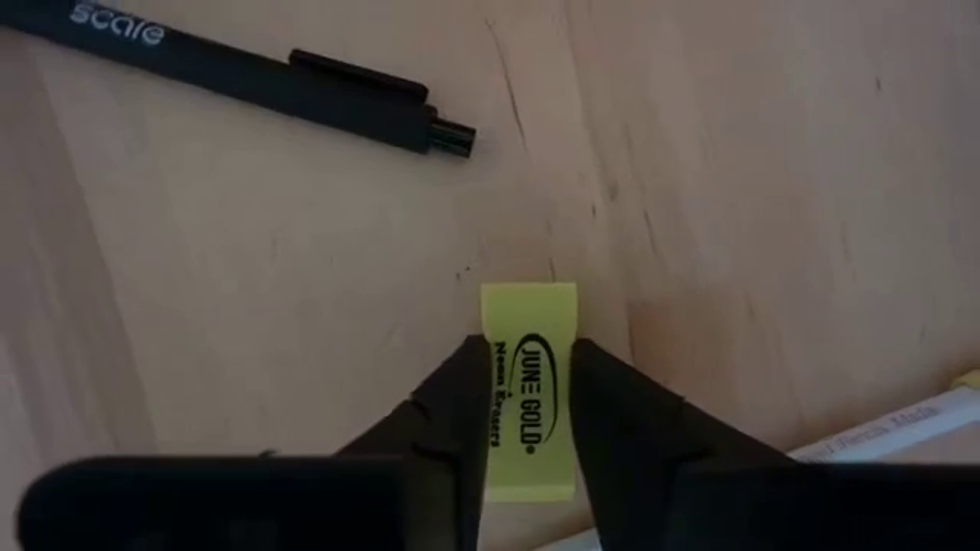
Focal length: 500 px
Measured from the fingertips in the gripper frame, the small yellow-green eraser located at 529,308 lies 0.3 centimetres to the left, 1.7 centimetres up and 0.7 centimetres back.
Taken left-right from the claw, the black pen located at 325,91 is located 4.2 centimetres to the left.
